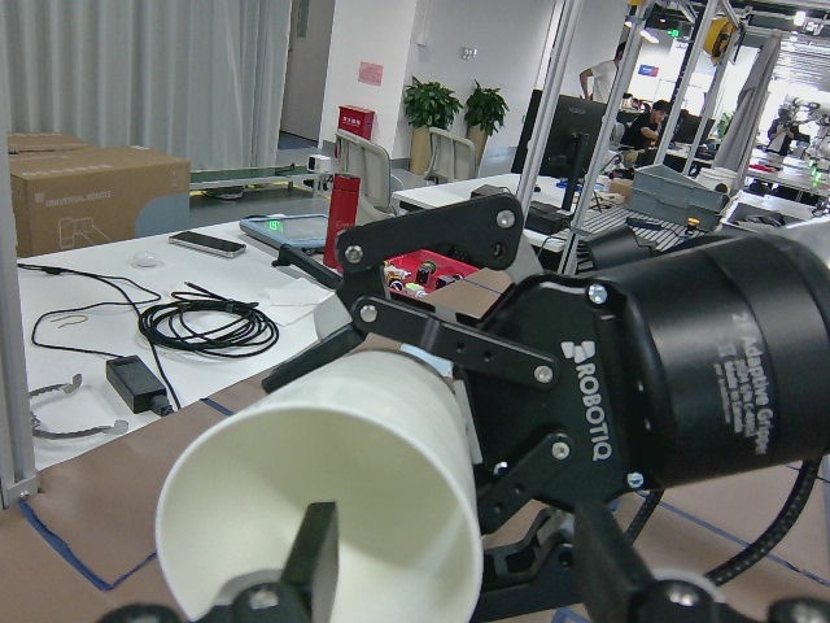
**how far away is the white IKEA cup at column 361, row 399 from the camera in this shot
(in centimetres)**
From the lens, the white IKEA cup at column 361, row 399 is about 14.0 cm away.

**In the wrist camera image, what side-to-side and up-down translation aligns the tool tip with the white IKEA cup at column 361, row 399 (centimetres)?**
To line the gripper up with the white IKEA cup at column 361, row 399, it should move 2.6 cm left and 4.0 cm up.

